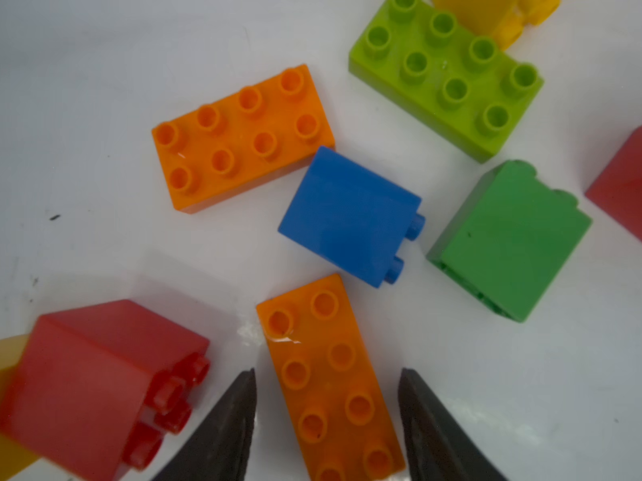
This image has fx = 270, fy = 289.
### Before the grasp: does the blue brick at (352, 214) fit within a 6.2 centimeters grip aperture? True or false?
true

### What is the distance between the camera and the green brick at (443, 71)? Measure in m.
0.09 meters

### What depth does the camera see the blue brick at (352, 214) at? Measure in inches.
3 inches

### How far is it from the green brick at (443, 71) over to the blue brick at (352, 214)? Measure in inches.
2 inches

